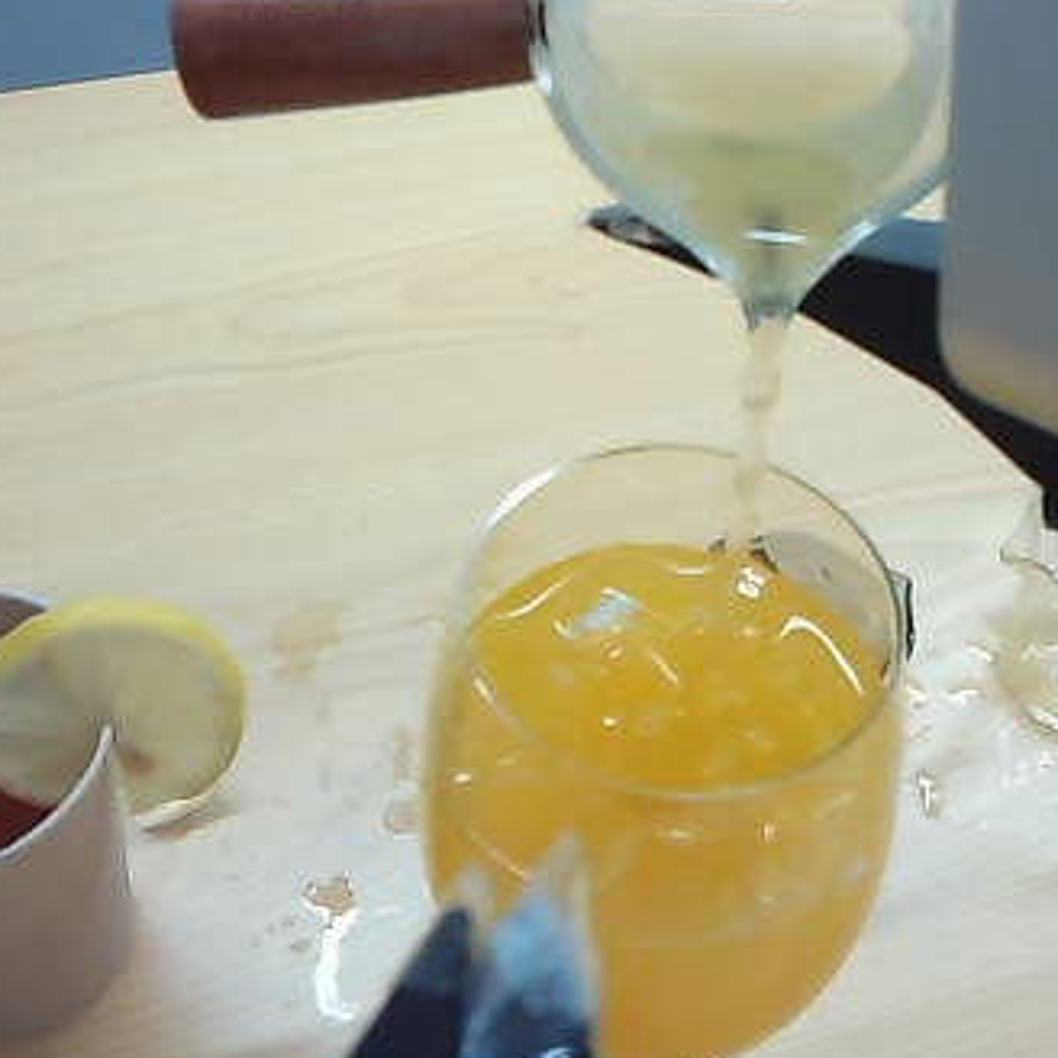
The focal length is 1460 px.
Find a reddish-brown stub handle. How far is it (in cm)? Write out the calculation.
Location: (266, 40)
Edges: (172, 46), (523, 21)
Size in the image = √((523 − 172)² + (46 − 21)²) = 352 px
Physical size ≈ 4.4 cm
Depth = focal length × physical size / size in the image = 1460 × 4.4 / 352 = 18.3 cm
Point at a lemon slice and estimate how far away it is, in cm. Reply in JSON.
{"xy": [124, 662], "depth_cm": 31.1}
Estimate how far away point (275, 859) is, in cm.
39.2
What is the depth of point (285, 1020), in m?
0.361
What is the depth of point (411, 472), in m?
0.499
